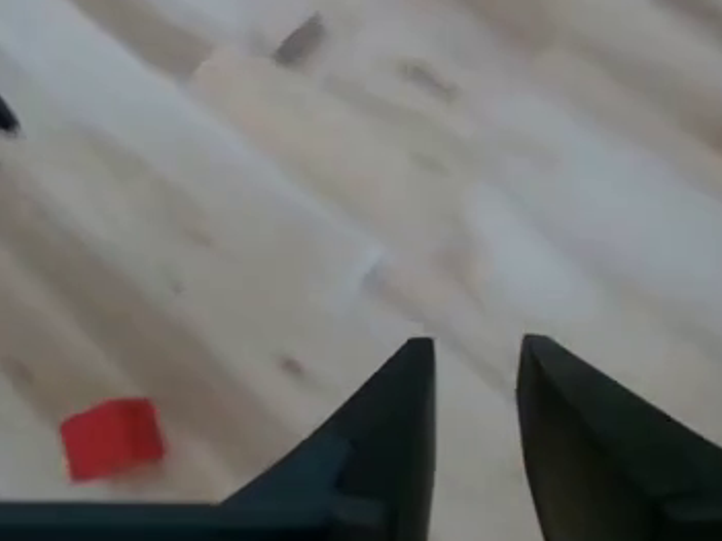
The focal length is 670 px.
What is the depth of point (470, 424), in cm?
30.3
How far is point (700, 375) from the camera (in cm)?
29.2
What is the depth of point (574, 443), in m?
0.084
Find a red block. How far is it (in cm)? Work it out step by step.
Position in the image: (112, 437)
Edges: (101, 405), (121, 472)
Apparent span = √((121 − 101)² + (472 − 405)²) = 70 px
Actual span ≈ 3.1 cm
Distance from the camera = focal length × actual span ÷ apparent span = 670 × 3.1 ÷ 70 = 29.7 cm
